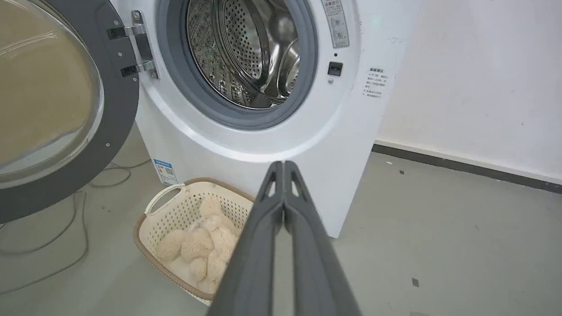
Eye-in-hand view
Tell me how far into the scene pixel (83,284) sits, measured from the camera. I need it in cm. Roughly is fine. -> 53 centimeters.
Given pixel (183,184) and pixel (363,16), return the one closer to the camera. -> Pixel (363,16).
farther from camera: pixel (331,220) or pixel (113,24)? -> Pixel (331,220).
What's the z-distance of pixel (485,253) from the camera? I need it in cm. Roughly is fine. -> 64 centimeters.
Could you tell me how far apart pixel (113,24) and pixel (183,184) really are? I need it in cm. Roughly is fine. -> 39 centimeters.
